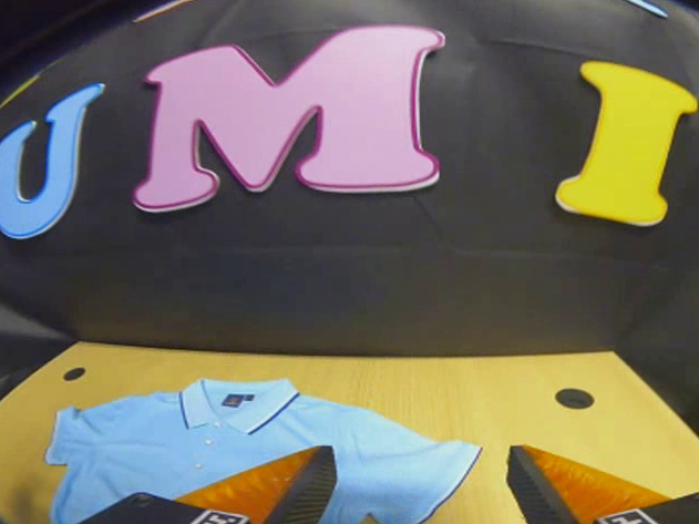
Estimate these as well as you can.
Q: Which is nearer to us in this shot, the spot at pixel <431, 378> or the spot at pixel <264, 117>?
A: the spot at pixel <264, 117>
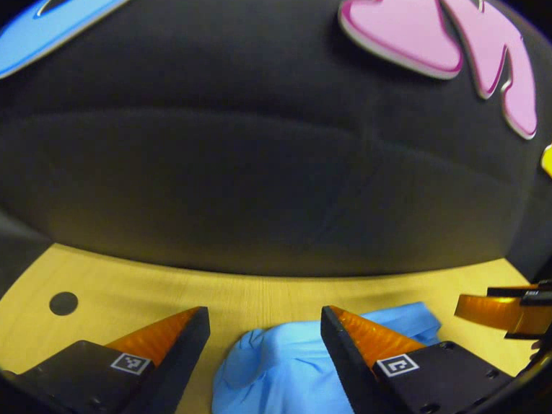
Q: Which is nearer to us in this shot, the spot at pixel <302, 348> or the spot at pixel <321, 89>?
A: the spot at pixel <321, 89>
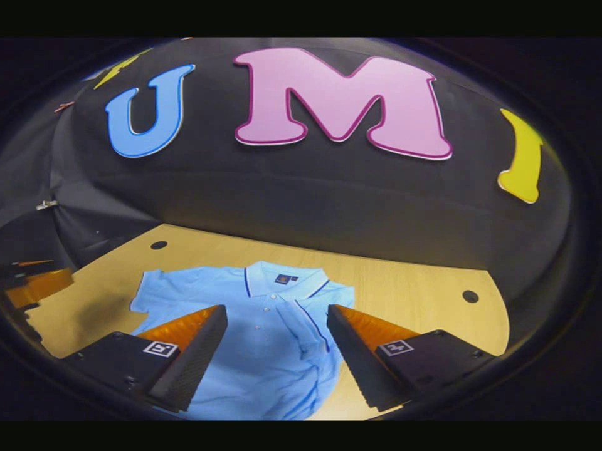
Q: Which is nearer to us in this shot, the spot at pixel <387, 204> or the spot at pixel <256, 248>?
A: the spot at pixel <387, 204>
